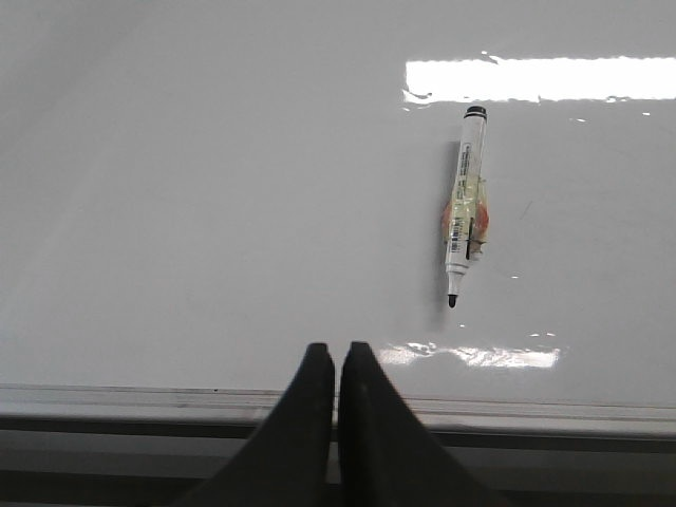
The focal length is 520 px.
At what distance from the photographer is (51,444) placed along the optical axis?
326 millimetres

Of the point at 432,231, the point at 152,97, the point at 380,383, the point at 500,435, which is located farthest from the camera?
the point at 152,97

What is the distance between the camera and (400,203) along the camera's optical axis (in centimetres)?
36.3

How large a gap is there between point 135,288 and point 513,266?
0.25 metres

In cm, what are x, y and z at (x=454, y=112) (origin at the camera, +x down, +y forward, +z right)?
(-8.8, 38.2, 8.5)

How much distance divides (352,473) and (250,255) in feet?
0.91

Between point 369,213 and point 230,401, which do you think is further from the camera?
point 369,213

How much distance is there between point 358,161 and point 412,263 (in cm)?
8.3

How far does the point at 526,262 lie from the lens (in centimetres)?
35.0

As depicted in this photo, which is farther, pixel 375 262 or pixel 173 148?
pixel 173 148

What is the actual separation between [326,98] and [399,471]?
0.34m

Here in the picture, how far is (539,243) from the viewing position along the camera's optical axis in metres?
0.35

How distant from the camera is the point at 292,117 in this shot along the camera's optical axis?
38.3cm

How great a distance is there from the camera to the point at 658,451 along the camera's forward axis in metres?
0.32

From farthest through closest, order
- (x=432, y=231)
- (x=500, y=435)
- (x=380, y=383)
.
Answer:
1. (x=432, y=231)
2. (x=500, y=435)
3. (x=380, y=383)

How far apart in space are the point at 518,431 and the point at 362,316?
115 millimetres

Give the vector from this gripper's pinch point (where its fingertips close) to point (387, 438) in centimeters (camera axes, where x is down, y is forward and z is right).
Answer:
(-0.3, -4.0, 0.7)

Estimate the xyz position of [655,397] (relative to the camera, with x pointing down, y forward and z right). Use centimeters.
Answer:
(10.2, 32.5, 19.5)

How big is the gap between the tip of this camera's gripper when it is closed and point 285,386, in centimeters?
22.4

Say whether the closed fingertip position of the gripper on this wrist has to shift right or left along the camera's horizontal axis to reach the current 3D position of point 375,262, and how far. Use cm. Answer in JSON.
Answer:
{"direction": "right", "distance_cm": 2.5}

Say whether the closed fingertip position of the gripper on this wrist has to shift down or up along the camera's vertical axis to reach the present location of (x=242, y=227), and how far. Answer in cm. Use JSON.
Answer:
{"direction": "up", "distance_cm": 3.6}

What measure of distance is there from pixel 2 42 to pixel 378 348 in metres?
0.37

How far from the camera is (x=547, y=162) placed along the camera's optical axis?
37.0 centimetres

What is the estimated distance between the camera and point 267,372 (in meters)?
0.33

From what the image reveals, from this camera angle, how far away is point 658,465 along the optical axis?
331 mm

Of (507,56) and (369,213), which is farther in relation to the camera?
(507,56)

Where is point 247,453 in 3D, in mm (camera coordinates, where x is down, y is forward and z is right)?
(31, 72, -13)
